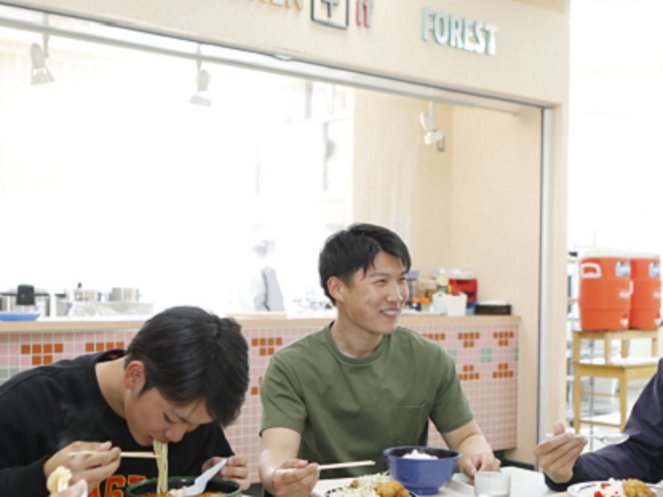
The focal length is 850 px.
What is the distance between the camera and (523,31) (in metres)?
5.23

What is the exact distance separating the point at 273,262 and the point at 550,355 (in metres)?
2.33

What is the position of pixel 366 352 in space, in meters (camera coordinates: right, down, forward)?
(0.10, 0.30, 2.44)

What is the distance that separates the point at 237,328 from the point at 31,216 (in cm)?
493

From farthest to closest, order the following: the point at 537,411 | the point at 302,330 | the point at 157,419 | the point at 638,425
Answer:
the point at 537,411, the point at 302,330, the point at 638,425, the point at 157,419

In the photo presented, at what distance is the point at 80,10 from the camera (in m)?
3.70

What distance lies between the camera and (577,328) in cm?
604

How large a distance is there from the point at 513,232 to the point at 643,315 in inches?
41.0

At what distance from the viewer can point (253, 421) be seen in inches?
170

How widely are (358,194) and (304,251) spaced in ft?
2.68

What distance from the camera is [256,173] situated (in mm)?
6797

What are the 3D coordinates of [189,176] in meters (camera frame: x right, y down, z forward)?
(-1.11, -0.56, 6.71)

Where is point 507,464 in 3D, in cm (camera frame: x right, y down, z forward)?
(113, 139, 537)

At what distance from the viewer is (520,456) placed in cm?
540

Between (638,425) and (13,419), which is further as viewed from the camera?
(638,425)

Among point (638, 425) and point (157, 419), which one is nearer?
point (157, 419)

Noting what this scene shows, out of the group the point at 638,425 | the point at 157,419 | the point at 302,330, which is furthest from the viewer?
the point at 302,330

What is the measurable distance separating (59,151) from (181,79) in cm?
112

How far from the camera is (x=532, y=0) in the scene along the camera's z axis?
222 inches

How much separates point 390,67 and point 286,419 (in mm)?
2862

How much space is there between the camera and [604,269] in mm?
5298

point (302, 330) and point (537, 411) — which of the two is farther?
point (537, 411)

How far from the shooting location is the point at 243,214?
6.79 m
